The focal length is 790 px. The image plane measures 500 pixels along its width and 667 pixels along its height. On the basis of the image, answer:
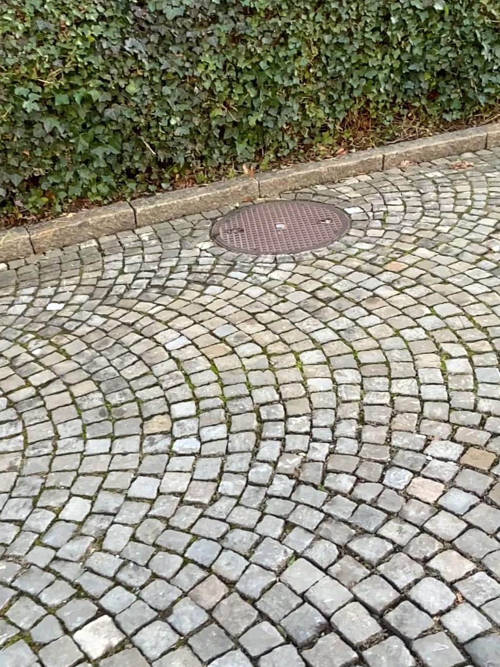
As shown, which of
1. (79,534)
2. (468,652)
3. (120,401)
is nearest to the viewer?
(468,652)

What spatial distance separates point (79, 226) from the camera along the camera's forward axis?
14.1ft

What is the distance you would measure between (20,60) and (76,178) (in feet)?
2.21

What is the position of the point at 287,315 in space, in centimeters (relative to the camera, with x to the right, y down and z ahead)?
(16, -8, 333)

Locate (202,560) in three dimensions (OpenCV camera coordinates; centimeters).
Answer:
(-13, 63, 217)

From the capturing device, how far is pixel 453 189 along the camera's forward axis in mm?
4396

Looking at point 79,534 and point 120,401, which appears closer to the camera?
point 79,534

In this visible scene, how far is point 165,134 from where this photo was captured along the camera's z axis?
444cm

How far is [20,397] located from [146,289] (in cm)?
91

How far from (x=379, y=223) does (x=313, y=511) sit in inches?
85.0

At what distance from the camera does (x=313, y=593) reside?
80.1 inches

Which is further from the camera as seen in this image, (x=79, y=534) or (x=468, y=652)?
(x=79, y=534)

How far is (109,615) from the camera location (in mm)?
2028

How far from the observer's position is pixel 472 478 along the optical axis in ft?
7.75

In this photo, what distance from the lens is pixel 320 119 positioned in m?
4.82

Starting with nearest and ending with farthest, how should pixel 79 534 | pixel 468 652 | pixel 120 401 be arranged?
pixel 468 652
pixel 79 534
pixel 120 401

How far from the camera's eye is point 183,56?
14.2 feet

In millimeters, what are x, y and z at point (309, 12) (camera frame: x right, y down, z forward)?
(343, -1857, 4545)

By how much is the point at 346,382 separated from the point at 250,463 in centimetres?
55

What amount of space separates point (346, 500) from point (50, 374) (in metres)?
1.37

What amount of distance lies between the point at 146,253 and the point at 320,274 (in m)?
0.95

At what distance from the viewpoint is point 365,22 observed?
4.70 m
